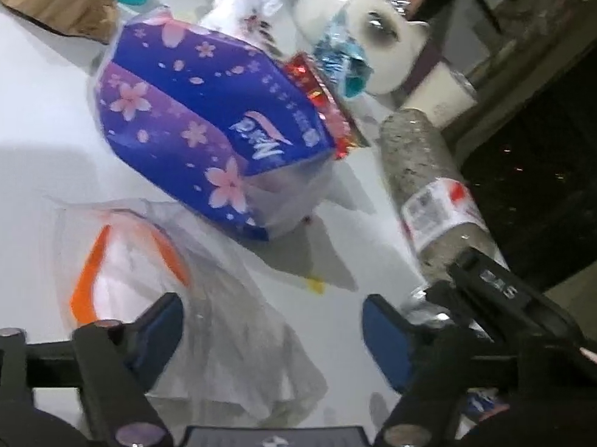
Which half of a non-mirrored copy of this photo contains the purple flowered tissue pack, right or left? left
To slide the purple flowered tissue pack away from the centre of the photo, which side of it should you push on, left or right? right
